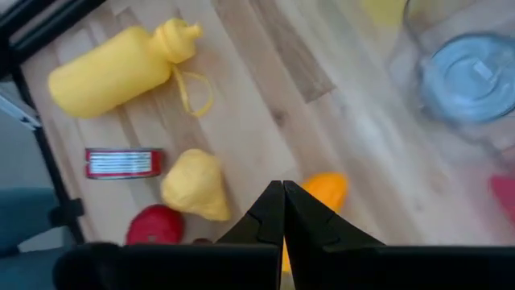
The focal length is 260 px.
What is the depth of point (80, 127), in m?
0.384
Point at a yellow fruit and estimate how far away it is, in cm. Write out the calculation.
Pixel: (191, 186)
Opposite edges: (195, 149), (195, 213)
Span in pixels = 213 − 149 = 64 px
Actual span ≈ 7.2 cm
Distance = focal length × actual span ÷ span in pixels = 260 × 7.2 ÷ 64 = 29.2 cm
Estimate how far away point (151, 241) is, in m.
0.285
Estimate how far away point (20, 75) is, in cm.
41.7
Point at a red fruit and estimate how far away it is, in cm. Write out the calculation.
Pixel: (156, 228)
Opposite edges: (130, 224), (183, 224)
Span in pixels = 183 − 130 = 53 px
Actual span ≈ 6.0 cm
Distance = focal length × actual span ÷ span in pixels = 260 × 6.0 ÷ 53 = 29.4 cm
